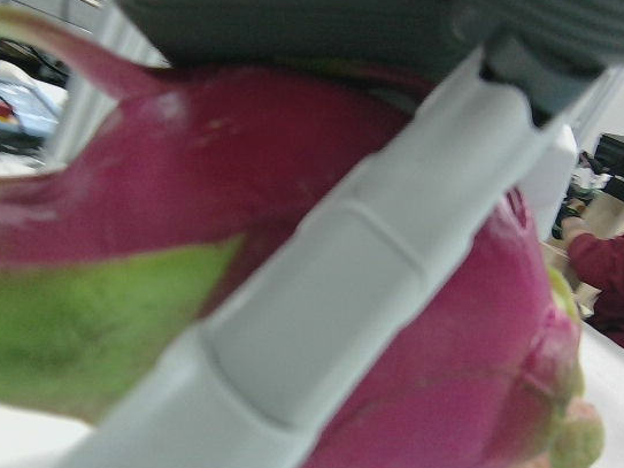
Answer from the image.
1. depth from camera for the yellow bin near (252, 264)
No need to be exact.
I can't answer that: there isn't a yellow bin in the photo.
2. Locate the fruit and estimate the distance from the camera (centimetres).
(424, 350), 10 cm
